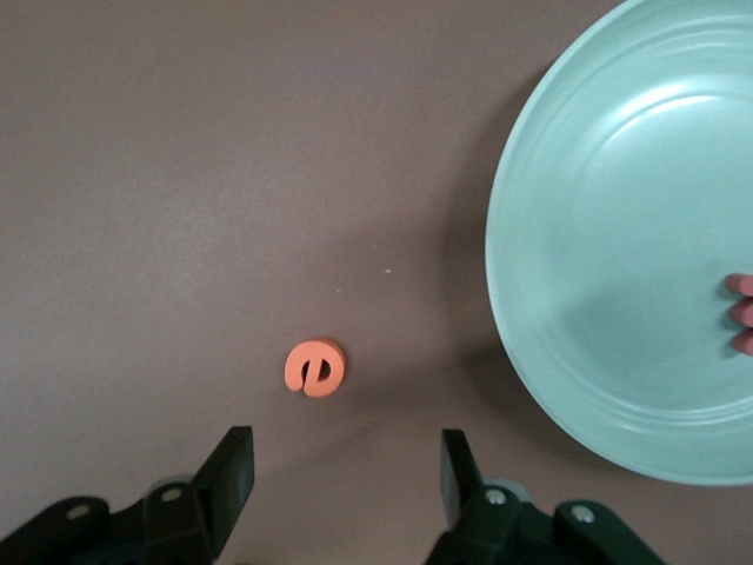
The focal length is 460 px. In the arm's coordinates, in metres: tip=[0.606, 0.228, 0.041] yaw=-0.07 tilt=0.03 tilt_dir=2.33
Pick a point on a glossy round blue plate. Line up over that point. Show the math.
Glossy round blue plate: at (620, 224)
Where the gripper would land: (356, 405)
Gap right in the image ~ 0.114 m
Gap up in the image ~ 0.080 m
Image right, in the arm's axes = (cos(yaw), sin(yaw)) = (cos(-0.07), sin(-0.07)) = (0.998, -0.070)
Image up, in the arm's axes = (-sin(yaw), cos(yaw)) = (0.070, 0.998)
Move = gap right * image right + gap up * image up = 0.114 * (0.998, -0.070) + 0.080 * (0.070, 0.998) = (0.119, 0.072) m
Target = tip + move = (0.606, 0.228) + (0.119, 0.072) = (0.725, 0.300) m
Length of the move = sqrt(0.119**2 + 0.072**2) = 0.139 m
Lined up before the move (within 0.02 m)? 0.139 >= 0.02, so no
